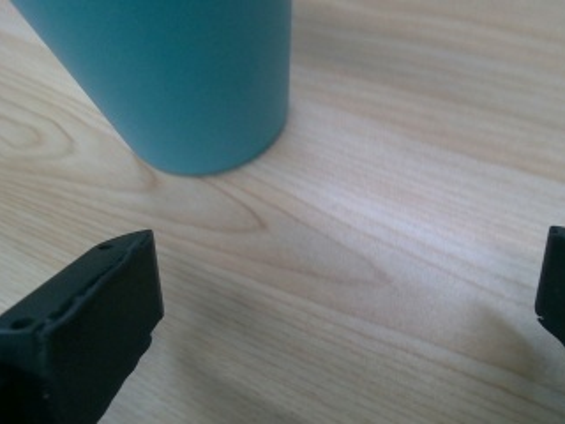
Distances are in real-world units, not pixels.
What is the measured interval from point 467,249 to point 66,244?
125 millimetres

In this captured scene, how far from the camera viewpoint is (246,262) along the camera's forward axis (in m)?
0.118

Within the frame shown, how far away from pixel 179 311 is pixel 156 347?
0.011 metres

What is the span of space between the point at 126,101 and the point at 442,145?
0.103 metres

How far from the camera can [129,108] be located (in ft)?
0.355

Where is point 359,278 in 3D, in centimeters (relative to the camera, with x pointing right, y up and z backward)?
(2.3, -2.0, -11.2)

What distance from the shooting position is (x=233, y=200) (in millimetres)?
129

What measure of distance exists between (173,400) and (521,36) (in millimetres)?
194

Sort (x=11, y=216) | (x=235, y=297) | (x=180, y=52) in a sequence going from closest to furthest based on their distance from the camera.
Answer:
(x=180, y=52) < (x=235, y=297) < (x=11, y=216)

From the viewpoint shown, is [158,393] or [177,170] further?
[177,170]

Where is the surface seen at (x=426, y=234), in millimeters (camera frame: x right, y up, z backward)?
(45, -7, -117)

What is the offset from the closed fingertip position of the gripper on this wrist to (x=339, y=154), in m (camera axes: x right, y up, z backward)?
(0.002, 0.027, -0.024)

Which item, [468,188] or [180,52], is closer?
[180,52]

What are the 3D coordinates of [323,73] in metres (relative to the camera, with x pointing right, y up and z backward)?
(0.017, 0.057, -0.157)

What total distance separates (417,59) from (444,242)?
0.282 feet

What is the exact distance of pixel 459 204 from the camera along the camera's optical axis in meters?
0.122

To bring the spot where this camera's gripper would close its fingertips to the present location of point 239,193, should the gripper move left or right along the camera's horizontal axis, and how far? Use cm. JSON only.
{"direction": "left", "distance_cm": 3.2}

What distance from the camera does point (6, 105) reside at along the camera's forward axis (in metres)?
0.160

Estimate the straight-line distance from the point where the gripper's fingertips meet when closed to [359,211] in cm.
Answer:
1.5

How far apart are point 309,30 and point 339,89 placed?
40 mm

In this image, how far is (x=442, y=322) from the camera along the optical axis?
0.104 meters

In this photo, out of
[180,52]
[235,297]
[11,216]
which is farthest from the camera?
[11,216]

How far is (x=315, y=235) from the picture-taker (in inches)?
4.73

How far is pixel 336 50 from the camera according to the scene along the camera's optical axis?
16.4 centimetres

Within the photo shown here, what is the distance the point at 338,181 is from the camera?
0.129 meters

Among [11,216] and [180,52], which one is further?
[11,216]

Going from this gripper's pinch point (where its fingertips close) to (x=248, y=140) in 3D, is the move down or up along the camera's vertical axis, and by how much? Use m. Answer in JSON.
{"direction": "up", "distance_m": 0.030}
